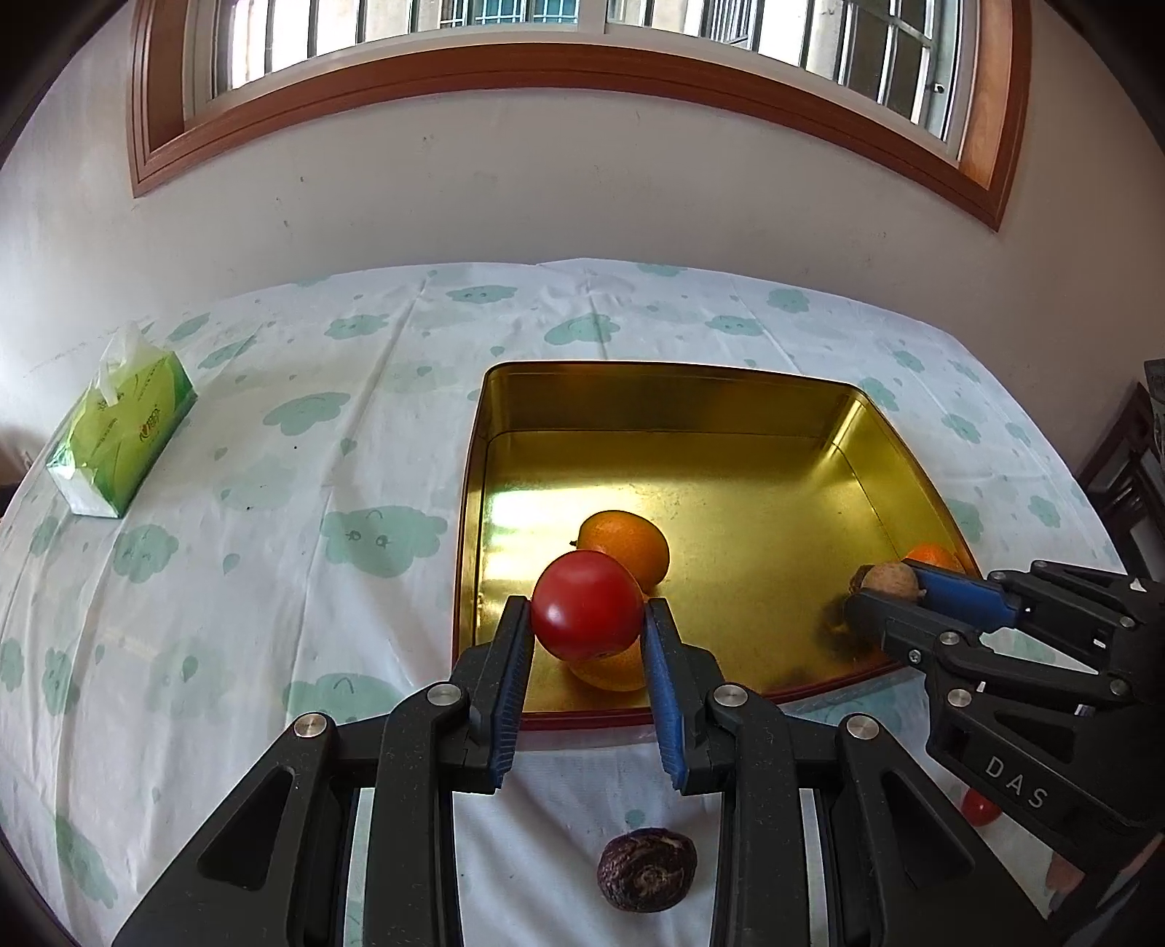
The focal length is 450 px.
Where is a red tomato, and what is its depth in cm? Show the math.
Position in the image: (584, 603)
Opposite edges: (531, 606), (643, 606)
Size in the image = 643 - 531 = 112 px
Real size ≈ 2.9 cm
Distance from the camera = focal length * real size / size in the image = 450 * 2.9 / 112 = 11.7 cm
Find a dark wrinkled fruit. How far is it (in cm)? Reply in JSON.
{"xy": [645, 873], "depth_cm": 10.3}
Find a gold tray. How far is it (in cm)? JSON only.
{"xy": [774, 484], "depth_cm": 25.1}
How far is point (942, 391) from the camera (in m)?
0.379
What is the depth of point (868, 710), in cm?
16.0
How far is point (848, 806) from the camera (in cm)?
5.0
